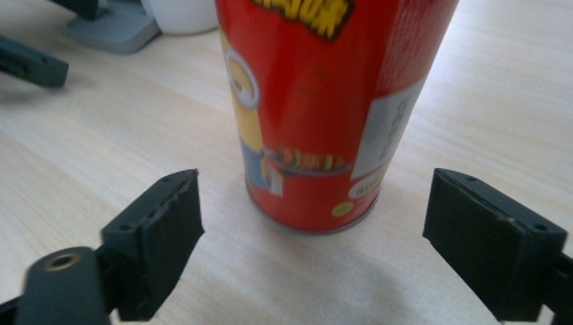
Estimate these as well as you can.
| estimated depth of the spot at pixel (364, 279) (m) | 0.122 |
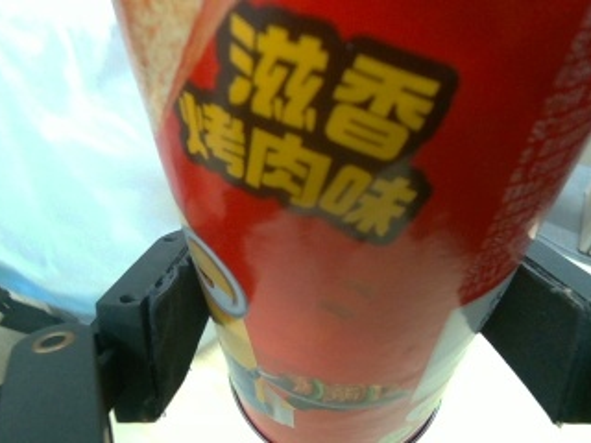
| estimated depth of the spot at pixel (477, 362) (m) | 0.319 |
